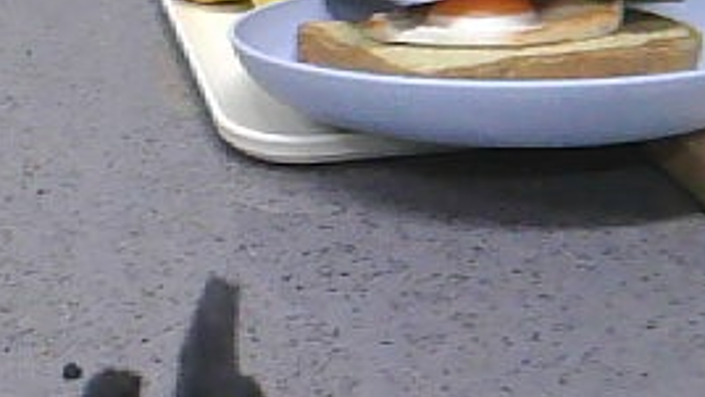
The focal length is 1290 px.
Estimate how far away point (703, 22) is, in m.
0.547
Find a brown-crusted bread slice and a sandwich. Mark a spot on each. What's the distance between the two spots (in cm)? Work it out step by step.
Brown-crusted bread slice: at (653, 46), depth ≈ 49.5 cm
Sandwich: at (509, 6), depth ≈ 50.1 cm
Offset across the image ≈ 5.6 cm
Depth offset = 50.1 - 49.5 = 0.6 cm
Straight-line distance = √(offset across the image² + depth offset²) = √(5.6² + 0.6²) = 5.6 cm
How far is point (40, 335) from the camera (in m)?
0.393
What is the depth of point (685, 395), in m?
0.355
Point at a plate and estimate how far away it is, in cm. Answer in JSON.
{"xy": [595, 114], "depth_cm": 42.2}
